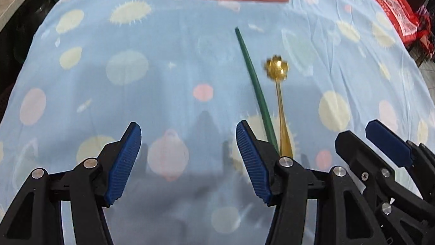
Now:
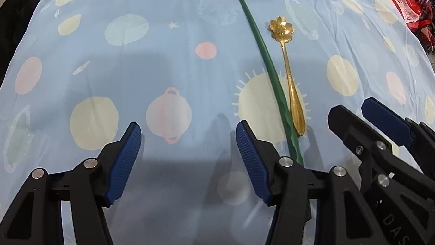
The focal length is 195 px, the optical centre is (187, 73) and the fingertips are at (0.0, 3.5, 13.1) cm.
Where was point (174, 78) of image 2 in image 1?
[173, 119]
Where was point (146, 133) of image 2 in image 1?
[148, 170]
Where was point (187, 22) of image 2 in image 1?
[186, 62]
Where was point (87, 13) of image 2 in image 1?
[88, 46]
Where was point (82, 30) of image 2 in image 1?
[84, 65]
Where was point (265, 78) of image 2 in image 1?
[258, 119]
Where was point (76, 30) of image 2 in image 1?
[78, 64]
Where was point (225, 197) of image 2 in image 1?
[220, 226]
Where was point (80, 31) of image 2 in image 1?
[82, 66]
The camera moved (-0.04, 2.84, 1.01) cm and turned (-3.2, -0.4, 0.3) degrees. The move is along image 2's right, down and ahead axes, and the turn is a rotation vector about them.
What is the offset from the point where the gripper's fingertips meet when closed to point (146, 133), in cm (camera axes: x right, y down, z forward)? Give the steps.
Match in image 1: (148, 170)
Lens distortion: too large to triangulate
Estimated depth ≈ 13.8 cm
Right of the camera ≈ -3.0 cm
Down from the camera ≈ 4.5 cm
Offset = (right, down, depth) − fingertips = (-3.0, 4.5, 13.8) − (0.0, 3.5, 13.1) = (-3.0, 1.0, 0.7) cm
Is that point where the fingertips would close? maybe
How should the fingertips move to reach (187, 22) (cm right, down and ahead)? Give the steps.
Match in image 1: (186, 62)
Lens distortion: small
With the camera's turn undone = (186, 62) rotated by (3.2, 0.4, -0.3) degrees = (187, 51)
Parallax in y = 51 − 22 = 29 px
Pixels from centre = 51 − 73 = -22 px
Depth = (focal length × move down − pixels from centre × move ahead) / parallax = (195 × 2.84 − (-22) × 1.01) / 29 = (553.8 − (-22.22)) / 29 = 576.02 / 29 = 19.9 cm
Right of the camera = (x − centre x) × depth / focal length = (187 − 187) × 19.9 / 195 = 0.0 cm
Down from the camera = (y − centre y) × depth / focal length = (22 − 73) × 19.9 / 195 = -5.2 cm
Offset = (right, down, depth) − fingertips = (0.0, -5.2, 19.9) − (0.0, 3.5, 13.1) = (0.0, -8.7, 6.8) cm
Is that point where the fingertips would close? no
